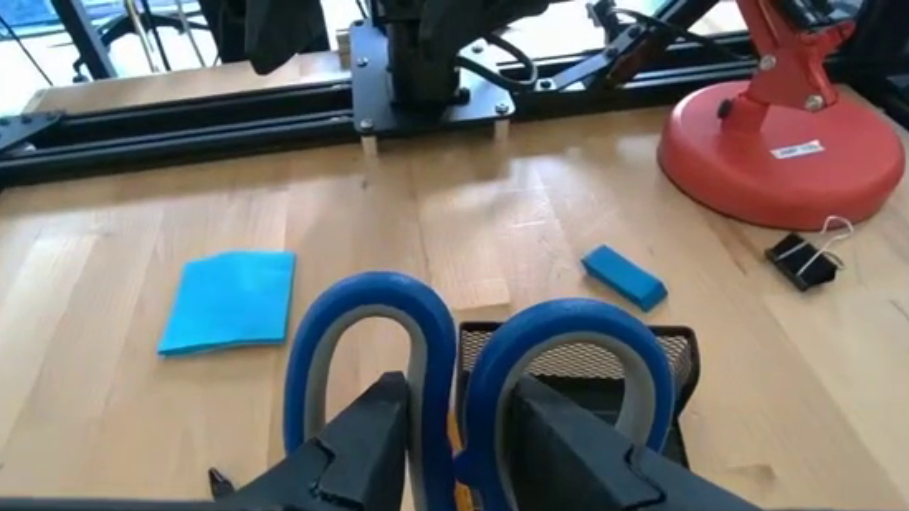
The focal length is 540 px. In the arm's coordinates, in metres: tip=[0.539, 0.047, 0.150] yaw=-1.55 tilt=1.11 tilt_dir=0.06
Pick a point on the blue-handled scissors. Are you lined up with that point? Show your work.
Blue-handled scissors: at (394, 296)
Going straight down, the gripper lands at: (457, 395)
Error right in the picture ≈ -0.010 m
Error up in the picture ≈ 0.007 m
Picture right, in the arm's axes = (cos(yaw), sin(yaw)) = (cos(-1.55), sin(-1.55)) = (0.021, -1.000)
Picture up, in the arm's axes = (-sin(yaw), cos(yaw)) = (1.000, 0.021)
Move = error right × picture right + error up × picture up = -0.010 × (0.021, -1.000) + 0.007 × (1.000, 0.021) = (0.007, 0.010) m
New position = tip + move = (0.539, 0.047) + (0.007, 0.010) = (0.546, 0.057) m
Length of the move = √(0.007² + 0.010²) = 0.012 m
Lined up (within 0.02 m)? 0.012 < 0.02, so yes
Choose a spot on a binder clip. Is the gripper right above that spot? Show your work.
Binder clip: at (809, 265)
Going straight down, the gripper lands at: (457, 395)
Error right in the picture ≈ 0.208 m
Error up in the picture ≈ 0.164 m
Picture right, in the arm's axes = (cos(yaw), sin(yaw)) = (cos(-1.55), sin(-1.55)) = (0.021, -1.000)
Picture up, in the arm's axes = (-sin(yaw), cos(yaw)) = (1.000, 0.021)
Move = error right × picture right + error up × picture up = 0.208 × (0.021, -1.000) + 0.164 × (1.000, 0.021) = (0.168, -0.205) m
New position = tip + move = (0.539, 0.047) + (0.168, -0.205) = (0.707, -0.158) m
Length of the move = √(0.168² + (-0.205)²) = 0.265 m
Lined up (within 0.02 m)? 0.265 ≥ 0.02, so no
